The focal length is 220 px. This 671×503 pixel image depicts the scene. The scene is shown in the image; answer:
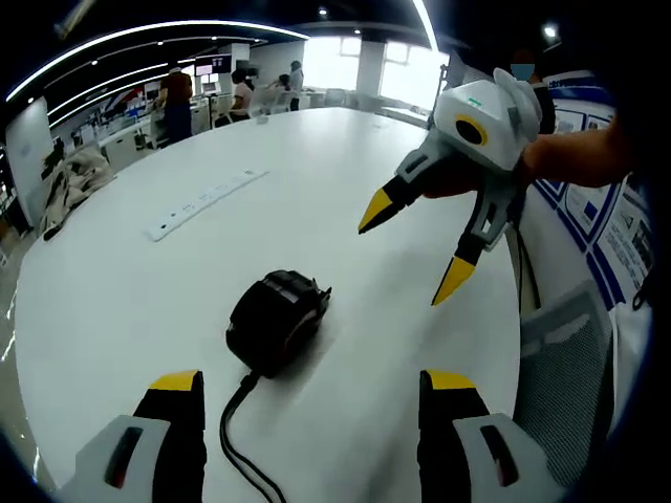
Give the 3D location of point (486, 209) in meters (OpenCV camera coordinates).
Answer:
(0.138, -0.047, 0.145)

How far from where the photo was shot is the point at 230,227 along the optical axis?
1.058 ft

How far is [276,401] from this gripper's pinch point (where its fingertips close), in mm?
95

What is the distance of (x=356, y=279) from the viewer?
276 mm

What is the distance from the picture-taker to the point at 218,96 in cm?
244.2

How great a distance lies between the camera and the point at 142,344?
180 millimetres

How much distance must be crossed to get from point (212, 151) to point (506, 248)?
85.6cm

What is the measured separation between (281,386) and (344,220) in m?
0.266

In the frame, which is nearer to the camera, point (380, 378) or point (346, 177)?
point (380, 378)

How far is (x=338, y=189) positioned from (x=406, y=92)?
4866 millimetres

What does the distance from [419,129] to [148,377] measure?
187.8 centimetres

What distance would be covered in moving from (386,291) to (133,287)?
342 millimetres

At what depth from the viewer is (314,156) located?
560mm

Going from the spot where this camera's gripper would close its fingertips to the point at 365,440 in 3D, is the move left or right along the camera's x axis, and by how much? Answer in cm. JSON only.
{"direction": "right", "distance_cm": 3.5}

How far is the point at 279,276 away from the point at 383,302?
0.469 ft

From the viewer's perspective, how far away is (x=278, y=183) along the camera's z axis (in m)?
0.427

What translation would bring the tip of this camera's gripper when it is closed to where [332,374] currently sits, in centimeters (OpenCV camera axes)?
(0.7, 4.5, 7.8)

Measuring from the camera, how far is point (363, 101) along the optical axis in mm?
3860

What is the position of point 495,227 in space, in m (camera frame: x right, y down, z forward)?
(0.143, -0.031, 0.141)

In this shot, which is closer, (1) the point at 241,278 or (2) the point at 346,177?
(1) the point at 241,278

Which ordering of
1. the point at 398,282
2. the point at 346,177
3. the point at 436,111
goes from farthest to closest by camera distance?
1. the point at 346,177
2. the point at 398,282
3. the point at 436,111

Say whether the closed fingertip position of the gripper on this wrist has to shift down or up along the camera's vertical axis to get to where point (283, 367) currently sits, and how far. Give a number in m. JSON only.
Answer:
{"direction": "down", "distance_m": 0.033}

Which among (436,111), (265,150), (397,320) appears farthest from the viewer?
(265,150)

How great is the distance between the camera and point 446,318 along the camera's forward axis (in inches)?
9.66

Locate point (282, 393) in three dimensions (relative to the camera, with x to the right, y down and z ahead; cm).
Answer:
(-3.6, 11.6, 17.6)

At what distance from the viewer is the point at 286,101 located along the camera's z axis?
314.8 centimetres

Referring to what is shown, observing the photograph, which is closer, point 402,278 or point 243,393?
point 243,393
